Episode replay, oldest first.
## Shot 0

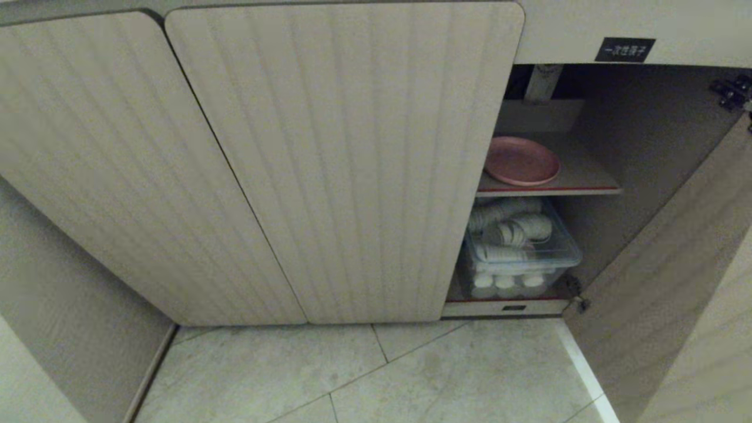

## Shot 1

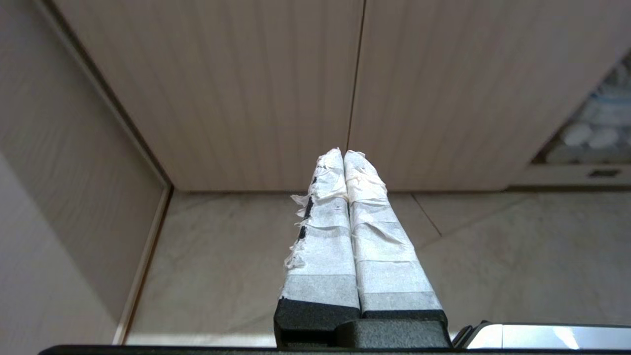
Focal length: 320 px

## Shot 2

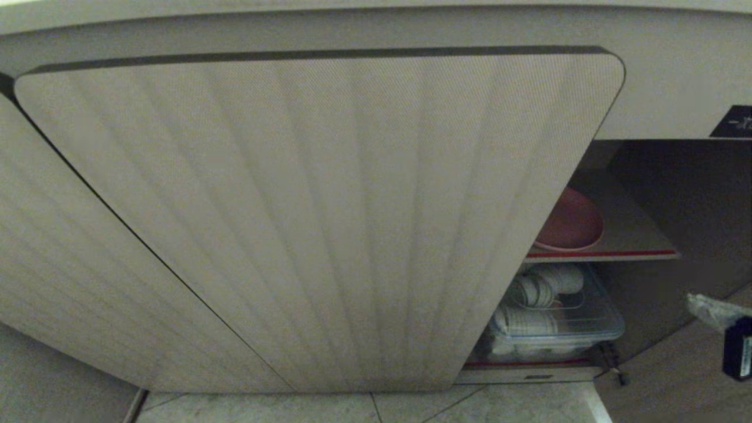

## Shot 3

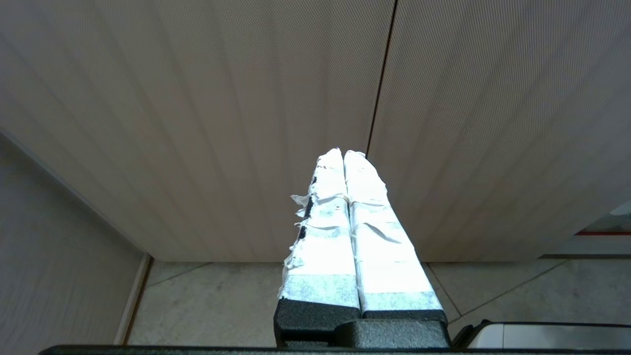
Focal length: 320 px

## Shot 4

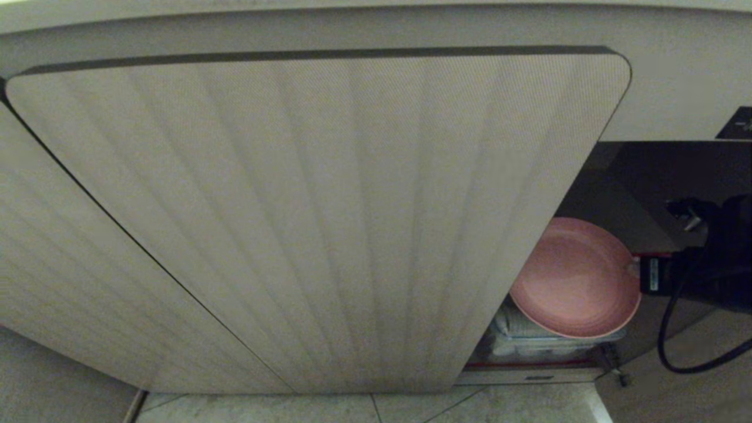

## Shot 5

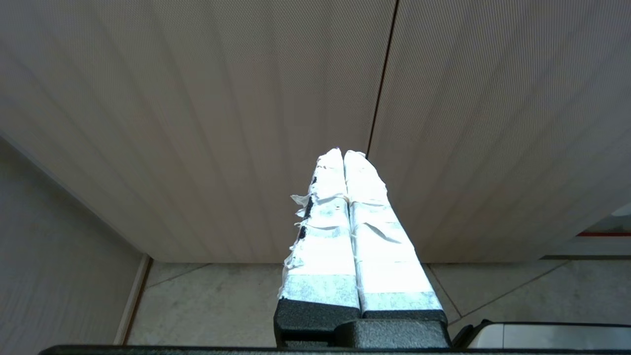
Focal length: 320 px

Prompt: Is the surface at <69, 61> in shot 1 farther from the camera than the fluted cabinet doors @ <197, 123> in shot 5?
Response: Yep.

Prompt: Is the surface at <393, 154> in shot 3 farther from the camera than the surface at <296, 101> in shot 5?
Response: Yep.

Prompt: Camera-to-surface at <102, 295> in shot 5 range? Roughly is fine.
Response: ~60 cm.

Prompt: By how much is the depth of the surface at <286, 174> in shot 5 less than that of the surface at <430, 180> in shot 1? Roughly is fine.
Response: 36 cm.

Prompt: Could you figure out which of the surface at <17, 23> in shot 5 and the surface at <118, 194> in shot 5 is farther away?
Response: The surface at <118, 194> in shot 5.

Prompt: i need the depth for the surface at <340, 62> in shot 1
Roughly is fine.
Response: ~50 cm.

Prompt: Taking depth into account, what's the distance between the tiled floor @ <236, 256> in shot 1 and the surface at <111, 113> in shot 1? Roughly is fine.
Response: ~40 cm.

